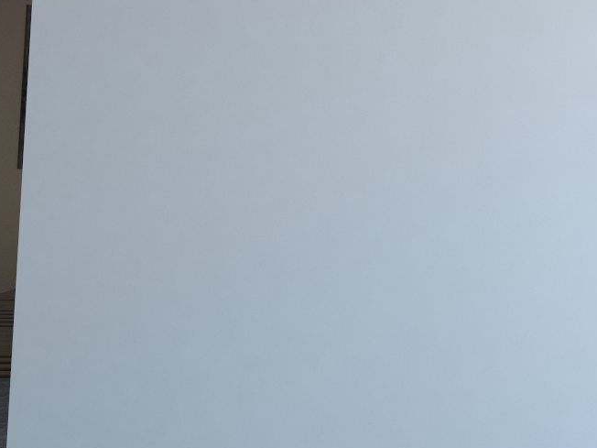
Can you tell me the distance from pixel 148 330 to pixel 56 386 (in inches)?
9.4

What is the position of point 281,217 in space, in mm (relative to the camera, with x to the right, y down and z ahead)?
(-38, -16, 1905)

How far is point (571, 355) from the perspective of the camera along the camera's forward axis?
6.21 ft

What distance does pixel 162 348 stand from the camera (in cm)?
193

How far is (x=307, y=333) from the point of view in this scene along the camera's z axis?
1915 millimetres

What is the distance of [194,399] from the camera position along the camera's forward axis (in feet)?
6.33

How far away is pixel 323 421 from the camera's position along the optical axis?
1922 mm

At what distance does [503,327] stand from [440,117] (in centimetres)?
52

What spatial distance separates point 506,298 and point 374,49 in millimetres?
671

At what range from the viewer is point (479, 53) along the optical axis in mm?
1872

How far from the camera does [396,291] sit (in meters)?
1.90

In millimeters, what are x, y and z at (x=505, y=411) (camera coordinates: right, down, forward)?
(494, 448, 1907)

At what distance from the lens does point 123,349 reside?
193cm

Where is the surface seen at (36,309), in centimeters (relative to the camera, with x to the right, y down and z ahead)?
(-59, 19, 193)

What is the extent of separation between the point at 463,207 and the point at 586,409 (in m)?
0.57

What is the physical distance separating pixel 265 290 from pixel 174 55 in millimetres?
585

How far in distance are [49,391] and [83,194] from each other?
1.49 feet

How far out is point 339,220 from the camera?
190 cm
